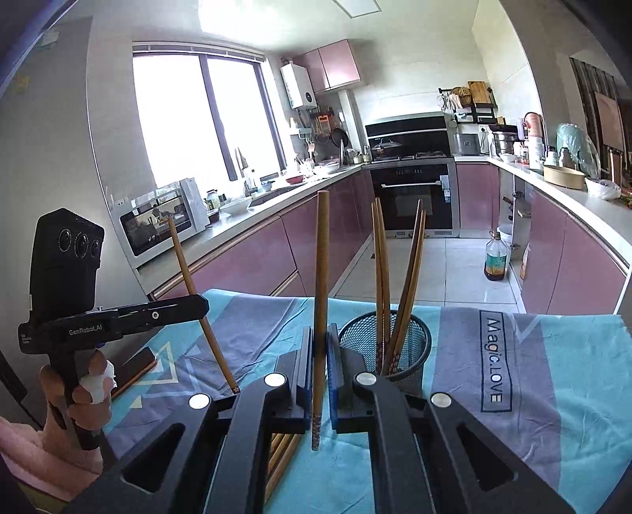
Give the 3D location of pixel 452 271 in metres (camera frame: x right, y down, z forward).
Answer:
(1.019, -0.013, 1.650)

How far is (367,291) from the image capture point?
1733mm

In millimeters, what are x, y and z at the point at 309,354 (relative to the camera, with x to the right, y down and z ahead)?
(-4, 33, 96)

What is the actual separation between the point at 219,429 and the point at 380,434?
51 millimetres

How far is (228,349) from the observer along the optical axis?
38.7 centimetres

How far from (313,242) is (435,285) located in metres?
0.90

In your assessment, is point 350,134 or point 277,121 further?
point 350,134

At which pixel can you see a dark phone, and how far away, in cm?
(132,370), 35.6 cm

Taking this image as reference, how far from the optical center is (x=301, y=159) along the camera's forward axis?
2225mm

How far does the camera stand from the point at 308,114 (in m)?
2.30

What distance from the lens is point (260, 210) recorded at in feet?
3.46

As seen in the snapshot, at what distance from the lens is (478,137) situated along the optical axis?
5.273 ft

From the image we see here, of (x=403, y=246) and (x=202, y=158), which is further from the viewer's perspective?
(x=403, y=246)

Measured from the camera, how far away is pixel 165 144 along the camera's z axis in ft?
3.81

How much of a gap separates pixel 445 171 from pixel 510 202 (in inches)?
27.80

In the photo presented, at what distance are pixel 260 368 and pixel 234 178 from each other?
1736 mm

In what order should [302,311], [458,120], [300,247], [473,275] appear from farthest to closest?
[458,120] → [473,275] → [300,247] → [302,311]

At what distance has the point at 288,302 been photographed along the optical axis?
1.498ft

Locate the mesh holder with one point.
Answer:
(413, 342)
